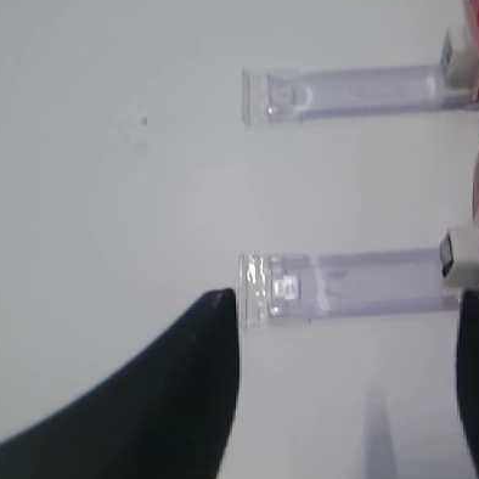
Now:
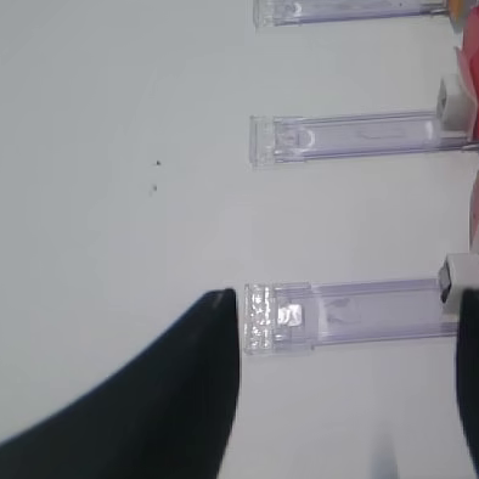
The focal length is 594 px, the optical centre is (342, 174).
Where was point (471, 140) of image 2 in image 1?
[475, 99]
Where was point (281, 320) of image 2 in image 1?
[277, 292]
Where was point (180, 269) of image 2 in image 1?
[171, 235]
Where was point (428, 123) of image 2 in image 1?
[430, 78]
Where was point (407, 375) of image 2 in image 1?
[405, 347]
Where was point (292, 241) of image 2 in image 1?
[287, 206]
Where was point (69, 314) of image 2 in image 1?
[57, 282]
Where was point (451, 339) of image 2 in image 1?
[453, 315]
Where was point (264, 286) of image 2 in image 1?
[259, 256]
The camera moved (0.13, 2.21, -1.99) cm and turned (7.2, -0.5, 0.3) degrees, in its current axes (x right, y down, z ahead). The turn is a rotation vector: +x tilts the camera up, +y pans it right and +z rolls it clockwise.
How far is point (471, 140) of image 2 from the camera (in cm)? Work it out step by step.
In image 1: (475, 99)
Lens distortion: small
Corrected for the turn = (475, 99) rotated by (-7.2, 0.5, -0.3) degrees = (479, 173)
Disparity in y = 173 − 140 = 33 px
Pixels from centre = 173 − 174 = -1 px
Depth = (focal length × move down − pixels from centre × move ahead) / disparity = (594 × 2.21 − (-1) × (-1.99)) / 33 = (1312.74 − 1.99) / 33 = 1310.75 / 33 = 39.7 cm
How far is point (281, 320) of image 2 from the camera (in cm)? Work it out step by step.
In image 1: (277, 292)
Lens distortion: small
Corrected for the turn = (277, 292) rotated by (-7.2, 0.5, -0.3) degrees = (281, 372)
Disparity in y = 372 − 320 = 52 px
Pixels from centre = 372 − 174 = 198 px
Depth = (focal length × move down − pixels from centre × move ahead) / disparity = (594 × 2.21 − 198 × (-1.99)) / 52 = (1312.74 − (-394.02)) / 52 = 1706.76 / 52 = 32.8 cm
